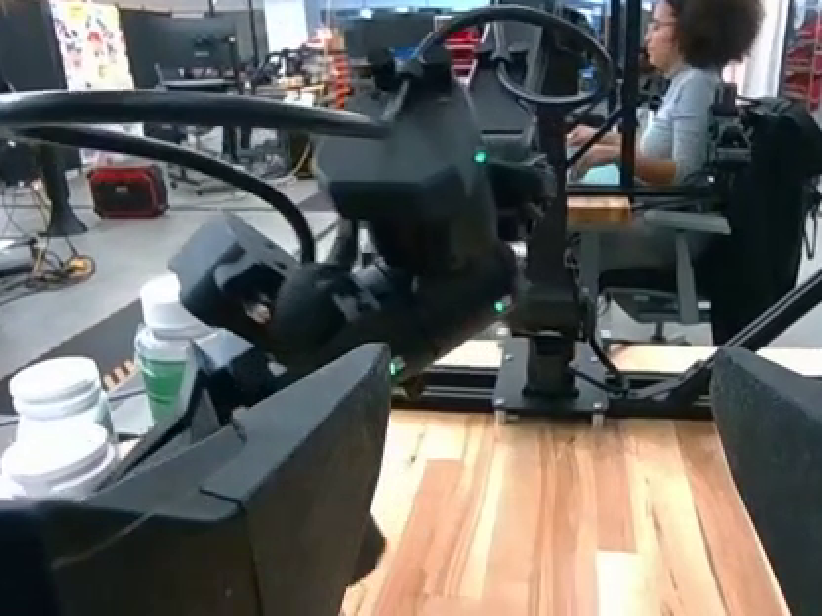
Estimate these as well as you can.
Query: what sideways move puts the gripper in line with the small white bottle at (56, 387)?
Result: left 0.208 metres
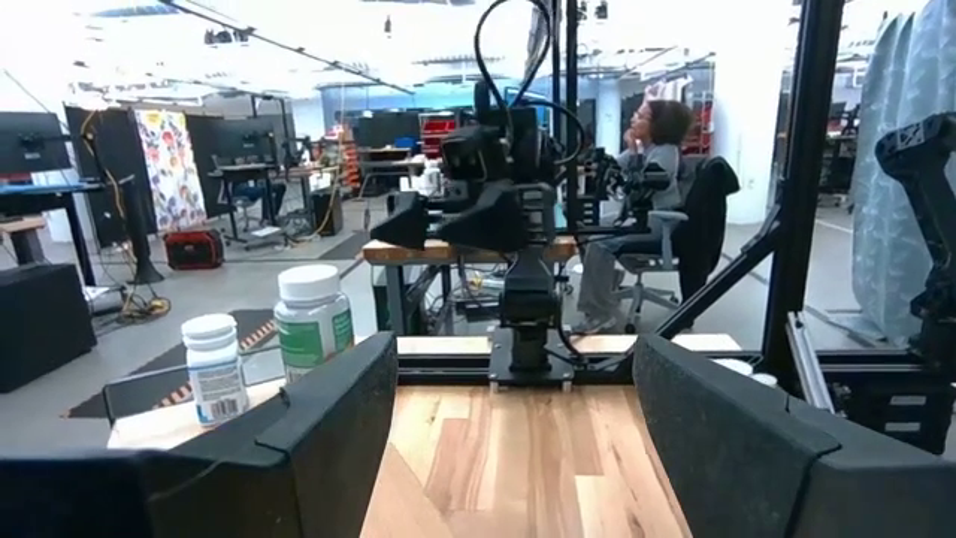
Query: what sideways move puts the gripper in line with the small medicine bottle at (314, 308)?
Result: left 0.142 metres
